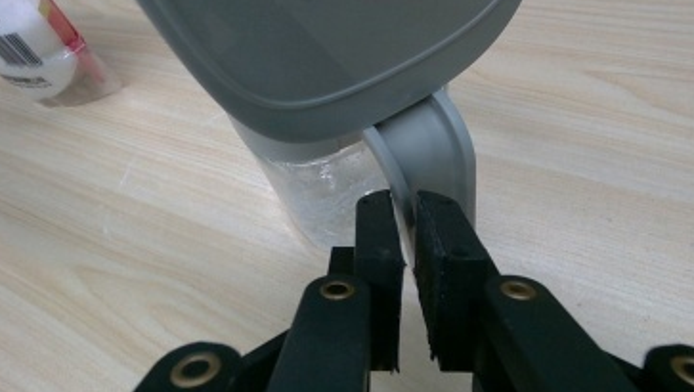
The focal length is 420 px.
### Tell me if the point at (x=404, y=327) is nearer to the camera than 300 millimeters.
yes

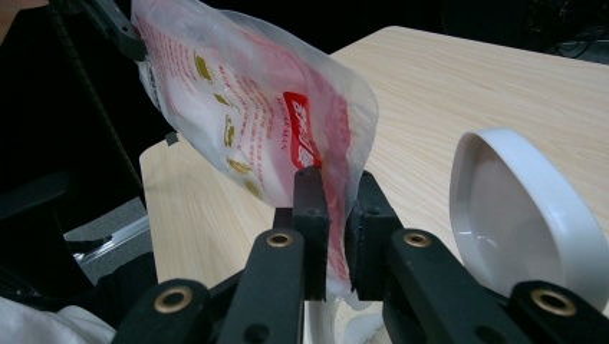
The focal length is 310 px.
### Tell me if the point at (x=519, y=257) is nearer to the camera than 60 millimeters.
no

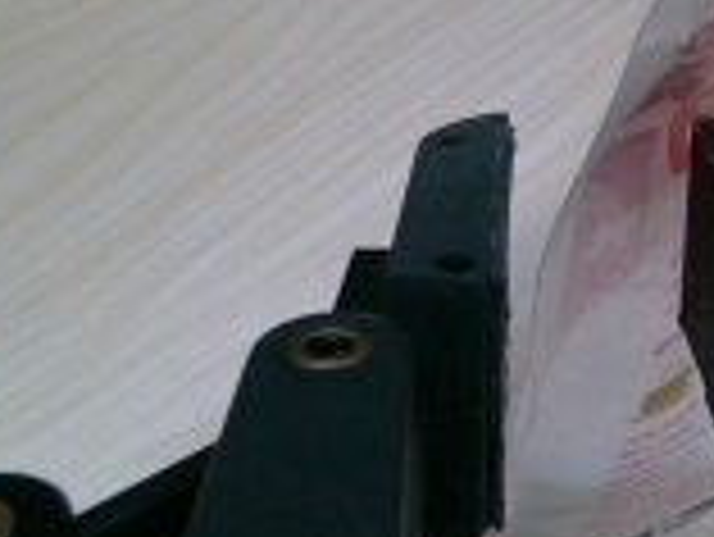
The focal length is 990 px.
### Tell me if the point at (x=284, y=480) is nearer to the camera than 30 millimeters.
no

